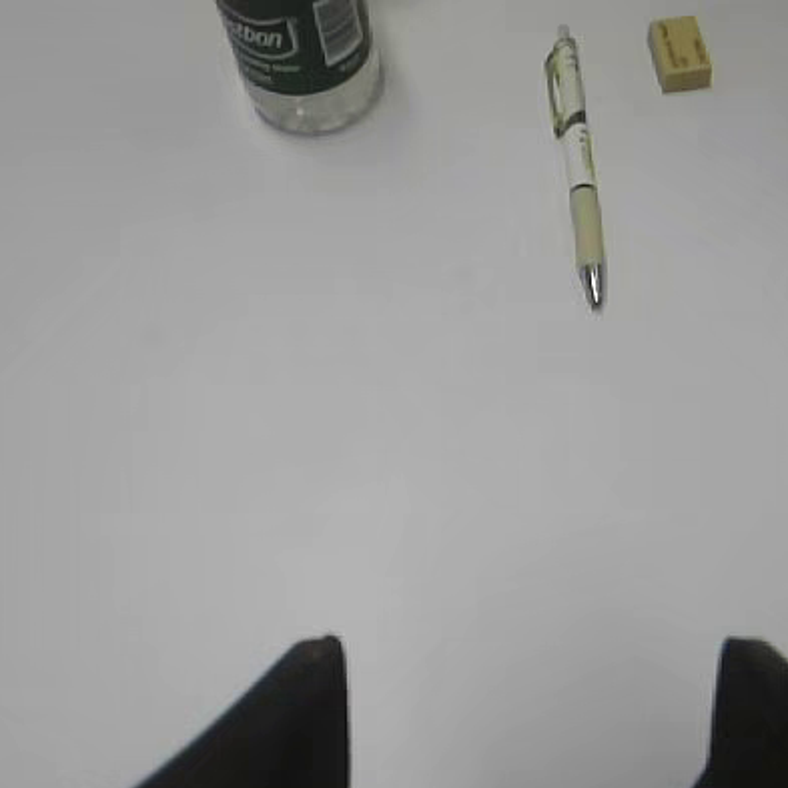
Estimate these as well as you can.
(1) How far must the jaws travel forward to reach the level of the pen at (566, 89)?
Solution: 354 mm
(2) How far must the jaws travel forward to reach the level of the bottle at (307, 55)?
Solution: 316 mm
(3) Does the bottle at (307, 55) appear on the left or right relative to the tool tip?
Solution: left
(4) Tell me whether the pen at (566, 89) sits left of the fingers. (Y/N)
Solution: N
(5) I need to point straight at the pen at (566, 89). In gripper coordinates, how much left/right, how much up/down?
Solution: right: 22 mm; up: 63 mm
